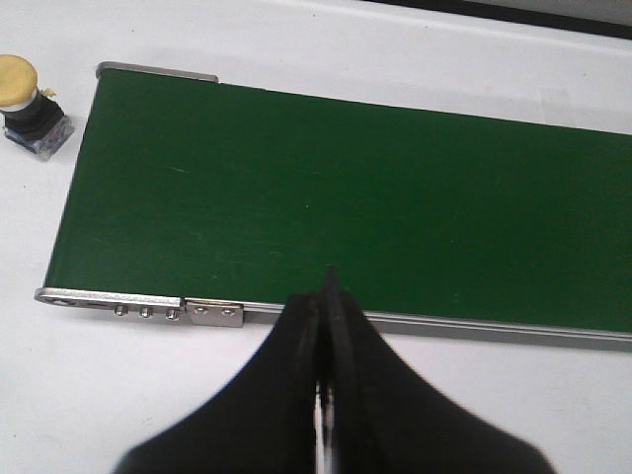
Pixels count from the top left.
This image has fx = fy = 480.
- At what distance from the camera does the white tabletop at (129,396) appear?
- I'd estimate 31.7 centimeters.
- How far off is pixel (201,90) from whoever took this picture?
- Approximately 33.1 centimeters.
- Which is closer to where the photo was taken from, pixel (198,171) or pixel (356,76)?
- The nearer one is pixel (198,171).
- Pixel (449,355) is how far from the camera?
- 35.6 centimeters from the camera.
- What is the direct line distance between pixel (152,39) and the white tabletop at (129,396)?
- approx 29.0 centimeters
